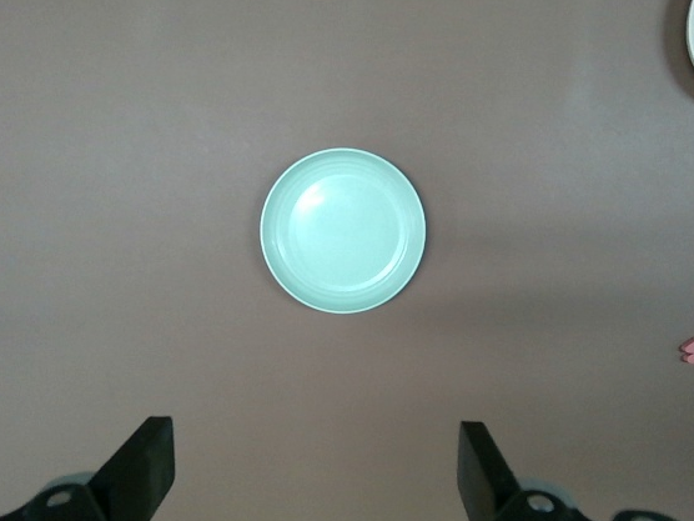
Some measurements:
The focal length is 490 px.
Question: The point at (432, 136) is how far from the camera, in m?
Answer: 0.593 m

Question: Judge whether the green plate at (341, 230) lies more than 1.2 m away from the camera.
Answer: no

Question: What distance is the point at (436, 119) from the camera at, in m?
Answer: 0.590 m

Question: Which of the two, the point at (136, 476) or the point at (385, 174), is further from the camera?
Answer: the point at (385, 174)

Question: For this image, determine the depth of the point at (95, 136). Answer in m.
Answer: 0.596 m

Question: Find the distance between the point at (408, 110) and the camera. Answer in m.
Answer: 0.589 m

